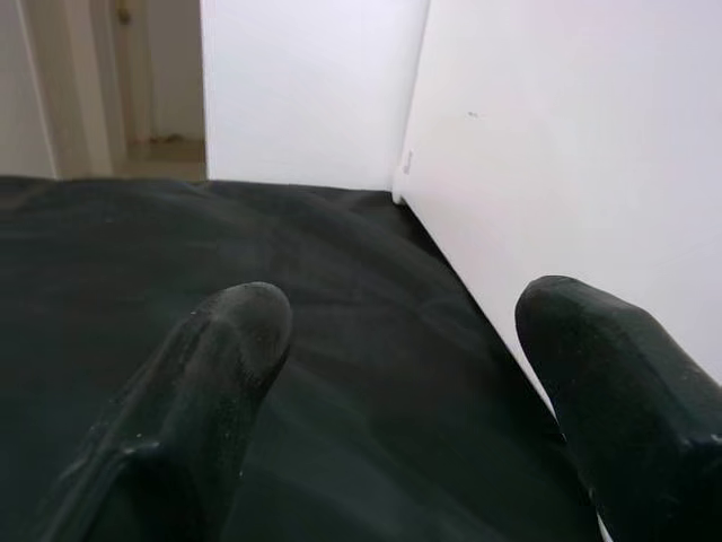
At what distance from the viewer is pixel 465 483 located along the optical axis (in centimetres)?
21.7

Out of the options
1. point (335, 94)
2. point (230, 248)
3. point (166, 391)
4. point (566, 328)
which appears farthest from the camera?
point (335, 94)

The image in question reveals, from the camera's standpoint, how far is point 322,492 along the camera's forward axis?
204mm

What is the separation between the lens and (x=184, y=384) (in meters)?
0.06

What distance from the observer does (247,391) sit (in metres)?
0.07

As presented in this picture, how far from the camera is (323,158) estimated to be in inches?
24.15

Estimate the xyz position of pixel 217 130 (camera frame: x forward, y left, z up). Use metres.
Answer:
(0.574, 0.185, 0.178)

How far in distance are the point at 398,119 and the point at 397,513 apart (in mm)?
516

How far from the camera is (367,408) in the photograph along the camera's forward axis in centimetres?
25.5

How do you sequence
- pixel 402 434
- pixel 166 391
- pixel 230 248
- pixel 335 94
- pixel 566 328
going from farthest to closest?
pixel 335 94
pixel 230 248
pixel 402 434
pixel 566 328
pixel 166 391

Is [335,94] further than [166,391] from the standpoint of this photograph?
Yes

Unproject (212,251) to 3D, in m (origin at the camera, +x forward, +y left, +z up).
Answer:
(0.413, 0.136, 0.019)

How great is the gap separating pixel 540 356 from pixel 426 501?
14.4cm

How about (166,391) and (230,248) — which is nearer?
(166,391)

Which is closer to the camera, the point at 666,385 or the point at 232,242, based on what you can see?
the point at 666,385

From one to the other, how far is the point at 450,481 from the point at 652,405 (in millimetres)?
176

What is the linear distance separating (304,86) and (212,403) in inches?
22.42

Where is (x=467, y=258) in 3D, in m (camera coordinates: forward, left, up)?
(0.385, -0.087, 0.012)

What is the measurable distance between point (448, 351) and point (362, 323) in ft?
0.21

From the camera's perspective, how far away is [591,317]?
0.08 m

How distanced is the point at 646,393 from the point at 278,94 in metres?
0.58

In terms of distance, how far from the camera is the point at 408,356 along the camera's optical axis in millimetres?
304

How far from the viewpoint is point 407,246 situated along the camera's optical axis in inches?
18.62
